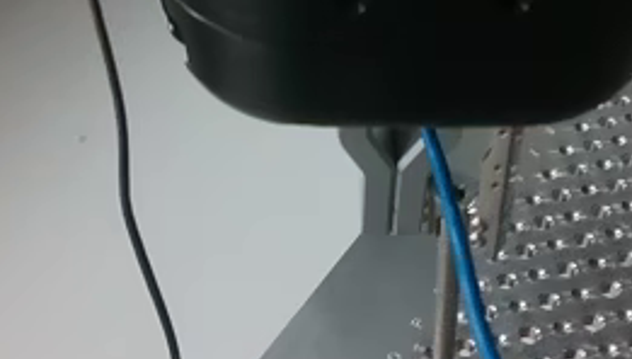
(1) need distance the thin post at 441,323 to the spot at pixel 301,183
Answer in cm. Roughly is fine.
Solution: I'd say 105 cm.
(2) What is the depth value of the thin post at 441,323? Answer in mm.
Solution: 264 mm.
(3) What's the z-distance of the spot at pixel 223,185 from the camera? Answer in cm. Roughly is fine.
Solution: About 133 cm from the camera.
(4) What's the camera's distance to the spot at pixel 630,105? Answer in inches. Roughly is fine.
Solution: 16 in, roughly.
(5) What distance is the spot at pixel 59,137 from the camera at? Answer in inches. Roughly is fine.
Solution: It's about 57 in away.
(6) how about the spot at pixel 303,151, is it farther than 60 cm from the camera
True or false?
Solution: True
